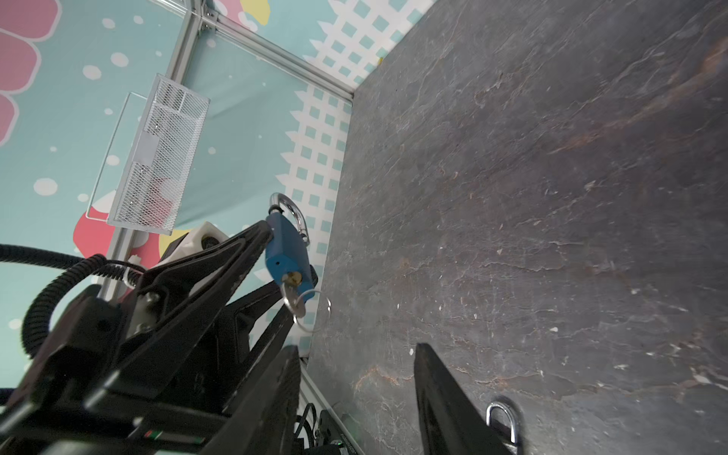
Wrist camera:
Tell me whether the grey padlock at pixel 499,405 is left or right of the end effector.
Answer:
Right.
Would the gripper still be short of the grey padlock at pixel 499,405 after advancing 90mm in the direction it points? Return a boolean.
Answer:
False
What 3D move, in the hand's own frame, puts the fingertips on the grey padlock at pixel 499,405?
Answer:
Right 125mm, down 149mm, forward 66mm.
